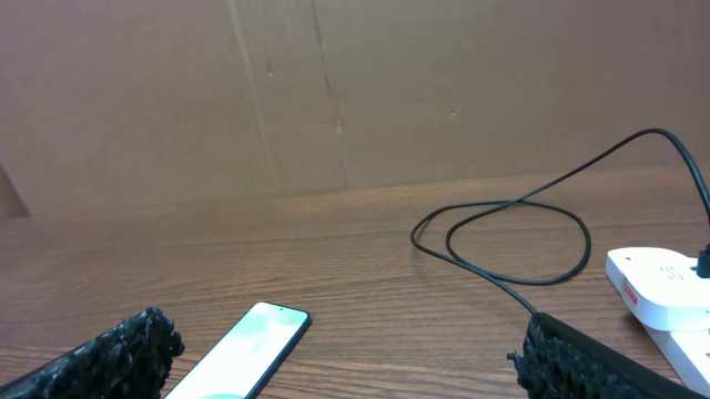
How much does the wrist need to advance for the fingertips to be even with the white adapter @ (661, 288) in centimetres?
about 14.0 centimeters
If I wanted my jaws lined up with the white adapter @ (661, 288), how far would I slide sideways in centimetres?
right by 22.6 centimeters
